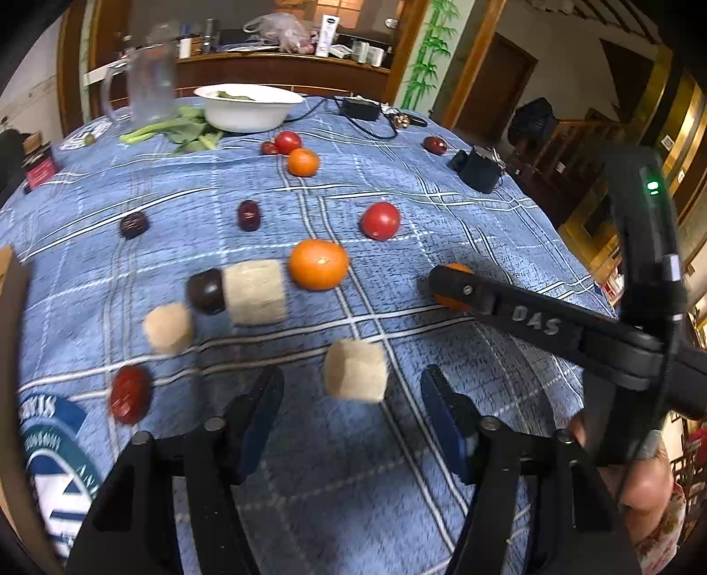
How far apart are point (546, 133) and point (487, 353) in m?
3.066

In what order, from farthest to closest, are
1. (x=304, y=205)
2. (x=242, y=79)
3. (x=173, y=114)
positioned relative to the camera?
1. (x=242, y=79)
2. (x=173, y=114)
3. (x=304, y=205)

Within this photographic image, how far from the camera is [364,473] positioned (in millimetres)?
113

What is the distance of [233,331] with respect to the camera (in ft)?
0.464

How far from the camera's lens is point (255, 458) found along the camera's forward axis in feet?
0.238

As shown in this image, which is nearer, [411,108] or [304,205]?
[304,205]

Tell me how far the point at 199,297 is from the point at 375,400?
0.351ft

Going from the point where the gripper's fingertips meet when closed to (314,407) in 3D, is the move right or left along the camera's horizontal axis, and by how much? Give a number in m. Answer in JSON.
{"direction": "left", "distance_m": 0.019}

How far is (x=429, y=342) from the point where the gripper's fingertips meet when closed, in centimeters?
6.3

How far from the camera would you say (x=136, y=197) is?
180 millimetres

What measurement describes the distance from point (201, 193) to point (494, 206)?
35.2cm

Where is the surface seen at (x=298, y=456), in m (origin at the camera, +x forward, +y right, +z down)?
(0.112, -0.025, 0.075)

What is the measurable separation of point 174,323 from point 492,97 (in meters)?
4.956

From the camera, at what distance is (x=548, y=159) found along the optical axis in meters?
2.232

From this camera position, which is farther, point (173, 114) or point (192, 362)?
point (173, 114)

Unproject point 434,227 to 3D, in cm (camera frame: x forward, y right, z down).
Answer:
(24.6, 7.9, -6.8)

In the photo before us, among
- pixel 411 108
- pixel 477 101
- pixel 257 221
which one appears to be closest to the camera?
pixel 257 221

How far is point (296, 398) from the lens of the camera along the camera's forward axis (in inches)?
5.09

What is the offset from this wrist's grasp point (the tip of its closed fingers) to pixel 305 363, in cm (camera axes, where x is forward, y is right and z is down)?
(1.1, -2.5, 0.0)

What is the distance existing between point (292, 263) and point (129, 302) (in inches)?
4.44

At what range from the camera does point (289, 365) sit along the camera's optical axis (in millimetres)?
139

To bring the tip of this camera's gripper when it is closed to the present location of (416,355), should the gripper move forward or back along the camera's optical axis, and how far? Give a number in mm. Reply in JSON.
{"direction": "forward", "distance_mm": 30}

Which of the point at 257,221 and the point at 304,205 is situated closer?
the point at 257,221

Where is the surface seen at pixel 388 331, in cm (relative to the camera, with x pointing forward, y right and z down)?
(16.6, 2.2, 2.1)

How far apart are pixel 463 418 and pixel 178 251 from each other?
7.64 inches

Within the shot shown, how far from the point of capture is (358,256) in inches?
7.89

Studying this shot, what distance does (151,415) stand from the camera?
3.94 inches
